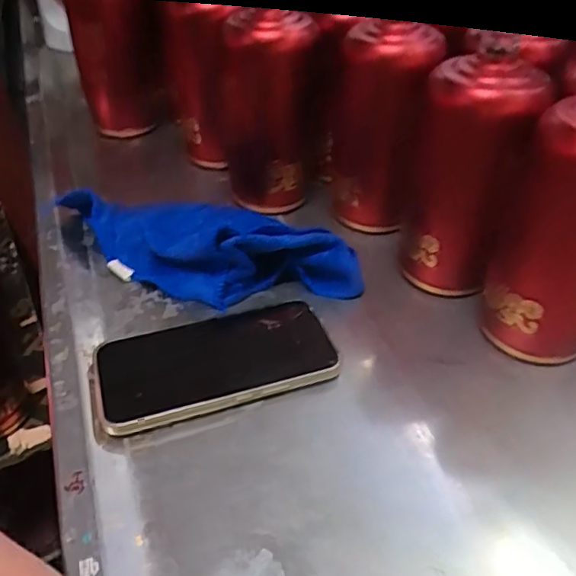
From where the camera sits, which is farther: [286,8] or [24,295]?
[24,295]

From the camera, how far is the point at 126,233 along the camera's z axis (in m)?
0.461

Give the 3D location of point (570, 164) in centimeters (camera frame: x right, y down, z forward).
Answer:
(16.2, -7.1, 31.1)

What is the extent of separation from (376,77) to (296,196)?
0.137 m

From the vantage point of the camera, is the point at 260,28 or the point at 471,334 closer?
the point at 471,334

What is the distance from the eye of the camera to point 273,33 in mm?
441

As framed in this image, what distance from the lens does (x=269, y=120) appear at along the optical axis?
52.0cm

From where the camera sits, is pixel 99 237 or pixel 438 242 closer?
pixel 438 242

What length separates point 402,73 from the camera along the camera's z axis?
1.318 feet

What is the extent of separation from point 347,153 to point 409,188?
2.84 inches

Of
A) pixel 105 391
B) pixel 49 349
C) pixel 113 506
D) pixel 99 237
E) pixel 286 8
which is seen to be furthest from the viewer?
pixel 99 237

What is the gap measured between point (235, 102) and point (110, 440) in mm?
321

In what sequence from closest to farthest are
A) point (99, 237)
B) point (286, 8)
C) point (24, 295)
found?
1. point (286, 8)
2. point (99, 237)
3. point (24, 295)

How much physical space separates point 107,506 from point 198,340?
121 mm

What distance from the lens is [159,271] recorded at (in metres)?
0.428

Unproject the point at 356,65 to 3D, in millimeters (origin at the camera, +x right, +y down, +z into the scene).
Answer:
(54, -175, 427)

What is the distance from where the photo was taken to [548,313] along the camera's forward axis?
34.2cm

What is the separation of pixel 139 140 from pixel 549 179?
45.2 cm

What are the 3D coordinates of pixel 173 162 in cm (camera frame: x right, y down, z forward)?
(-12.0, -13.1, 56.7)

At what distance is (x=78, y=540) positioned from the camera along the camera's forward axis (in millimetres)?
275

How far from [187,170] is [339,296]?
0.242 m

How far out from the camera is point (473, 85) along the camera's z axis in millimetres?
358

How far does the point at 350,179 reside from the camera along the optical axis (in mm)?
461
